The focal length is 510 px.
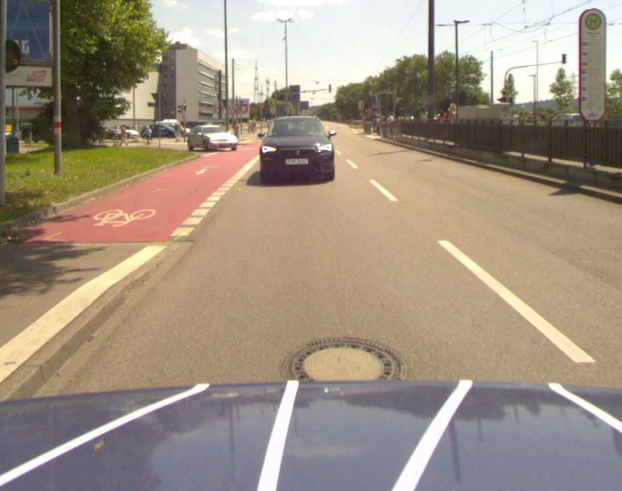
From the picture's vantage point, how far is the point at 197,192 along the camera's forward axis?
11682 mm

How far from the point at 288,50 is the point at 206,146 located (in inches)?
1620

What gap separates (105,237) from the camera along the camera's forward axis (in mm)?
7695

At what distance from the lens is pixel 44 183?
11.5m

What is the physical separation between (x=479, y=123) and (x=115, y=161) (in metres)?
12.4

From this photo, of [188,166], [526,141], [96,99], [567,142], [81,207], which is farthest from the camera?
[96,99]

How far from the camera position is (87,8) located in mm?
18240

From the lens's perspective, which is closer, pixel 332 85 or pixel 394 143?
pixel 394 143

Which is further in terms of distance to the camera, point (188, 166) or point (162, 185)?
point (188, 166)

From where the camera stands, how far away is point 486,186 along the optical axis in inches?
465

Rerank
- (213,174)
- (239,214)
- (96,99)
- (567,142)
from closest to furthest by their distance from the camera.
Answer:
(239,214)
(567,142)
(213,174)
(96,99)

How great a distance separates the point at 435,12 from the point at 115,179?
16559 mm

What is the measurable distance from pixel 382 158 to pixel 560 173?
30.1 feet

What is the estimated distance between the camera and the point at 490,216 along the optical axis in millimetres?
8602

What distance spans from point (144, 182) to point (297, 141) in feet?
14.7

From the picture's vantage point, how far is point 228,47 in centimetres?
3490

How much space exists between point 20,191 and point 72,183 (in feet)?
5.08

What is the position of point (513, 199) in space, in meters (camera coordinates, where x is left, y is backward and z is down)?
(-3.89, -10.06, -0.93)

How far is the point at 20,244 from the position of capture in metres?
7.28

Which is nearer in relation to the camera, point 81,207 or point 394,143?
point 81,207

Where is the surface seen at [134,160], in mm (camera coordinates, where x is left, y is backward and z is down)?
(6435, -18055, -3039)

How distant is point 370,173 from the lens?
49.5 ft

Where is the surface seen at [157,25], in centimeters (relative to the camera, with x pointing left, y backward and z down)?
(844, -2566, -1182)
